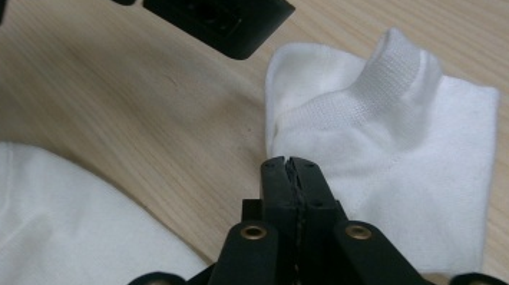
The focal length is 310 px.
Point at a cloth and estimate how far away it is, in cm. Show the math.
Position in the image: (392, 123)
Edges: (270, 66), (488, 198)
Size in the image = sqrt((488 - 270)**2 + (198 - 66)**2) = 255 px
Actual size ~ 8.3 cm
Distance from the camera = focal length * actual size / size in the image = 310 * 8.3 / 255 = 10.1 cm
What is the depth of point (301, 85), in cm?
11.9
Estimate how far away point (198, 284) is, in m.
0.062
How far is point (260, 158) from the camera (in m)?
0.131
